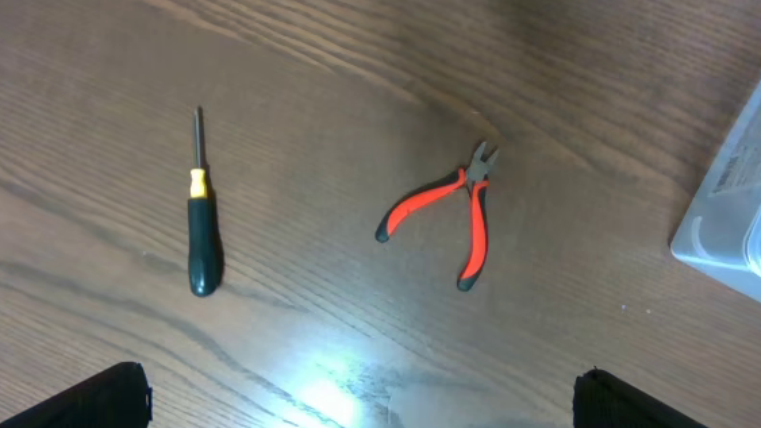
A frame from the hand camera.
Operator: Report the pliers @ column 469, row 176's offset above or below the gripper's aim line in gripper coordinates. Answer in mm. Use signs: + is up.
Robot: -33
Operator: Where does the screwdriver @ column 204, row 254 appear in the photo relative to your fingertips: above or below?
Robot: above
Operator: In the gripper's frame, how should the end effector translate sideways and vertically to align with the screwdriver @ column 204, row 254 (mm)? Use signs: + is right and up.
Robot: -121, -89
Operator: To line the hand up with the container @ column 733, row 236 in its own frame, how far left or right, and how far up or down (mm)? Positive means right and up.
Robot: 211, -37
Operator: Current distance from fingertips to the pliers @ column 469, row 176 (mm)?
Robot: 260
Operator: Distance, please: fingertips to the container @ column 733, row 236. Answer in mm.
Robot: 262
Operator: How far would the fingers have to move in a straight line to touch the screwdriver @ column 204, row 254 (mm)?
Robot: 270
